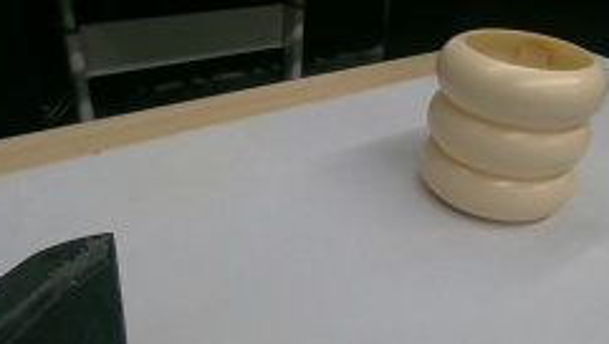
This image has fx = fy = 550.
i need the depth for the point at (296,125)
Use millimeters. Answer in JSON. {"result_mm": 452}
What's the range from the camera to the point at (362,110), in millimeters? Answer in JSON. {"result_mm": 483}
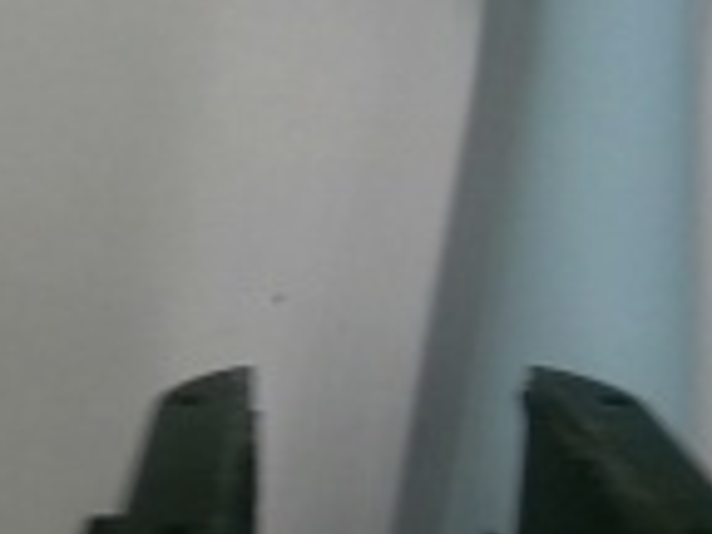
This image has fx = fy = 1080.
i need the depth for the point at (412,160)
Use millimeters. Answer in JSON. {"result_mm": 160}
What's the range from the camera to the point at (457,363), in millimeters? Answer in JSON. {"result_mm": 151}
